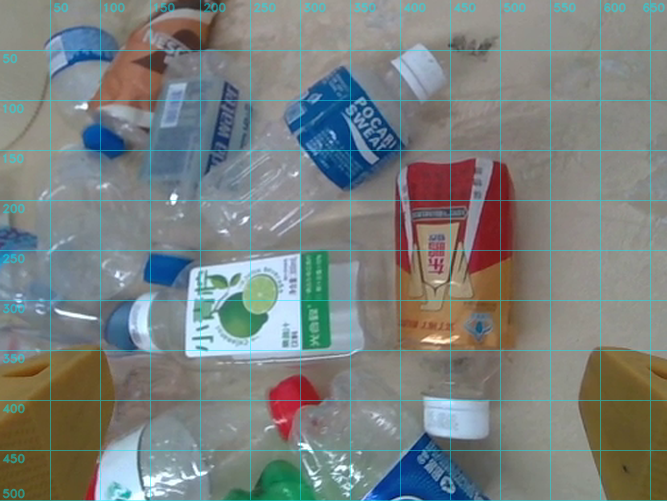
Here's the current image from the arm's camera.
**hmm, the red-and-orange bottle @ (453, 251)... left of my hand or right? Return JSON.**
{"value": "right"}

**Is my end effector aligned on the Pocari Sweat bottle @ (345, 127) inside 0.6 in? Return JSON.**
{"value": false}

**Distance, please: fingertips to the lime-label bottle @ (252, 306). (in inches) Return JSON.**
{"value_in": 8.2}

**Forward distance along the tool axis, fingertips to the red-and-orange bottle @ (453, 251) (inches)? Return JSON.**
{"value_in": 5.2}

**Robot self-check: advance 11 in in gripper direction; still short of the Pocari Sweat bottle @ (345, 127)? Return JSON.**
{"value": false}

